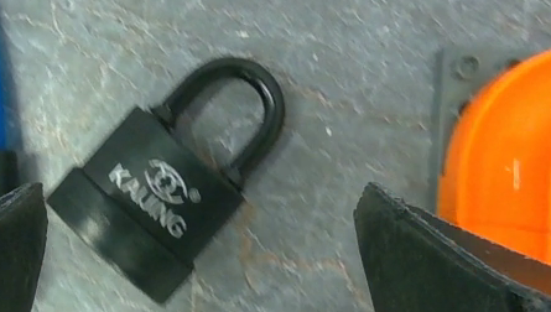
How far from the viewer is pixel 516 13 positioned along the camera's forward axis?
8.53 inches

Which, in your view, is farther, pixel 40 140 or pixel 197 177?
pixel 40 140

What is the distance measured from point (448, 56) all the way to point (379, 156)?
0.147 feet

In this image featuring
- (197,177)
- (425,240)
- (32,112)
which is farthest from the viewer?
(32,112)

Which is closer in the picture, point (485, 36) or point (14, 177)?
point (14, 177)

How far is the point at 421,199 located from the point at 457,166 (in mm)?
28

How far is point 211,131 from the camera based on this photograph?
208 mm

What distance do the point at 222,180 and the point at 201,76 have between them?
0.040m

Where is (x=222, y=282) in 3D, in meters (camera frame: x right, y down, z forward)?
(-0.021, 0.049, 0.208)

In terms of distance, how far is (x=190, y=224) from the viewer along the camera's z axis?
0.183 m

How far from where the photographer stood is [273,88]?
197 millimetres

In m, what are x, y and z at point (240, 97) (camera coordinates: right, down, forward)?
(-0.014, -0.023, 0.209)

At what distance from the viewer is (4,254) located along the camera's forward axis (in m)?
0.111

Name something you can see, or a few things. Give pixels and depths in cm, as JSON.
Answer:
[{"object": "black padlock", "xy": [161, 193], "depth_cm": 18.0}]

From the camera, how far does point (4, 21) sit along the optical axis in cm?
20.3

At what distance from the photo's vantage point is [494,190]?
0.188 m

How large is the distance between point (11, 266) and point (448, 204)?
0.464 feet

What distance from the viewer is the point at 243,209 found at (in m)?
0.209
